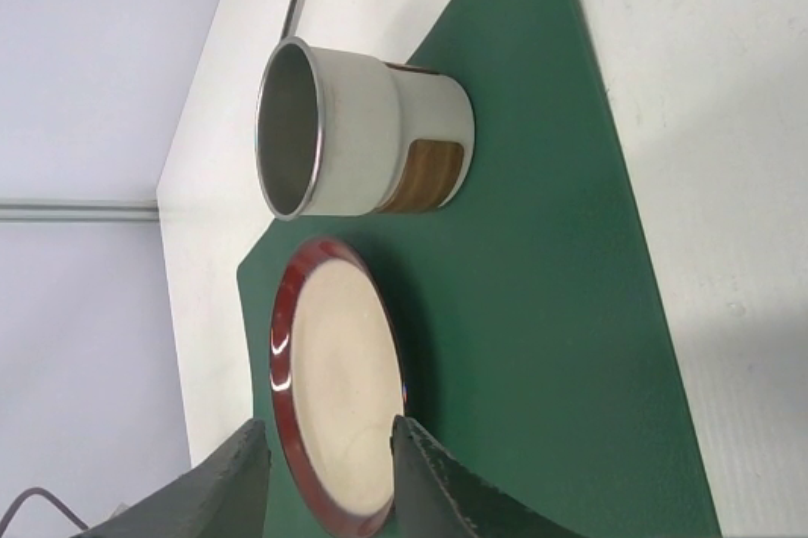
Measured from the camera, the cup at (363, 135) is 10 inches away.
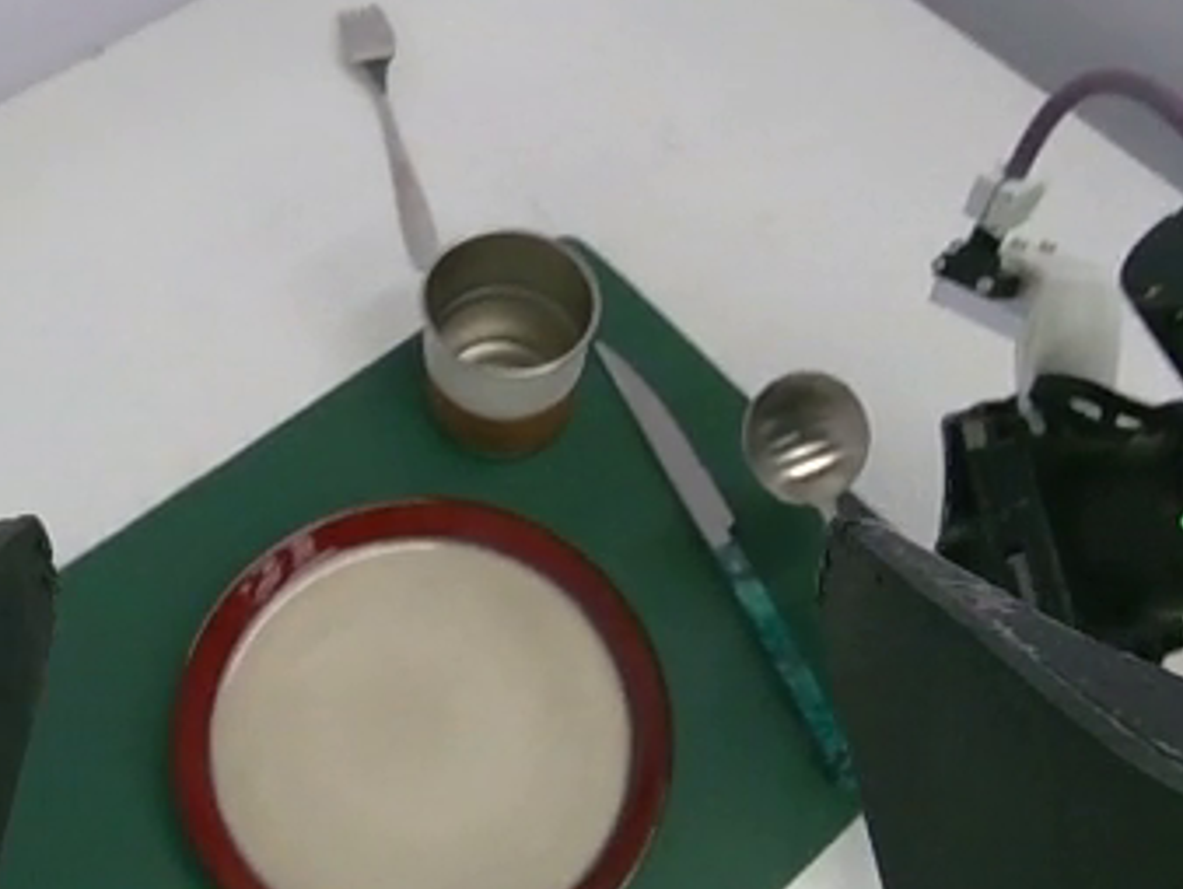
Measured from the camera, the spoon at (803, 421) is 21 inches away.
